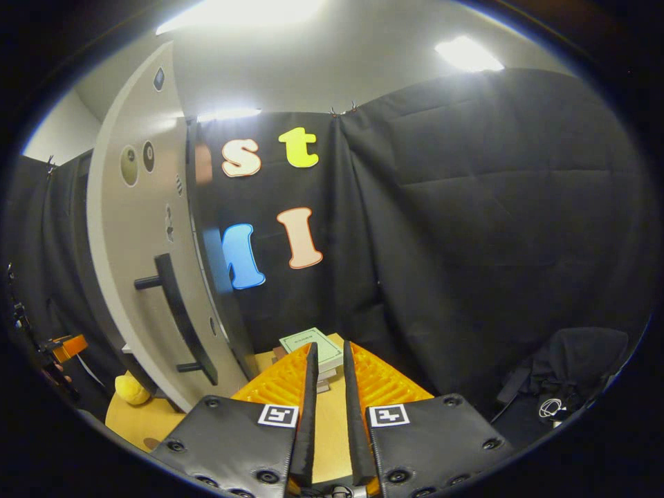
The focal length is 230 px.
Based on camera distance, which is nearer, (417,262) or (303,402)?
(303,402)

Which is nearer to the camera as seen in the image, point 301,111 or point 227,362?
point 227,362

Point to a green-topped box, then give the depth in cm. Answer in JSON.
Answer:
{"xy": [326, 348], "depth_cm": 66.8}

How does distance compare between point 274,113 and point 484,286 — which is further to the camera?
point 274,113

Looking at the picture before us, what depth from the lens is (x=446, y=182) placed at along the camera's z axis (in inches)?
28.18

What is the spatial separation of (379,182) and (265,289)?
74.5 centimetres

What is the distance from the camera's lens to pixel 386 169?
899mm

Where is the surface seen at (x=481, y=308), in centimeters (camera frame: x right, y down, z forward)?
(54.8, 24.2, 64.7)

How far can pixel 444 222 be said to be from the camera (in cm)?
73.9

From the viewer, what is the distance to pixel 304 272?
3.315 feet

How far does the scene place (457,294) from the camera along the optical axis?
0.716 m

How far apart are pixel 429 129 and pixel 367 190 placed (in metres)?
0.434

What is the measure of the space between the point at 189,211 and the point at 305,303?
29.70 inches

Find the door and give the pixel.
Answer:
(121, 277)

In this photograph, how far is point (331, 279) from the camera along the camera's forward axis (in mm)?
1074

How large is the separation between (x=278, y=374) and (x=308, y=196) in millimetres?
1018

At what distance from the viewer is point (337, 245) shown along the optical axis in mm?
1060

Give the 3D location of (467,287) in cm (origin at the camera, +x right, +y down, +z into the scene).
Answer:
(49.9, 15.6, 68.6)

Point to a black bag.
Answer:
[577, 360]

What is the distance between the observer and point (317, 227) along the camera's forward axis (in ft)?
3.437
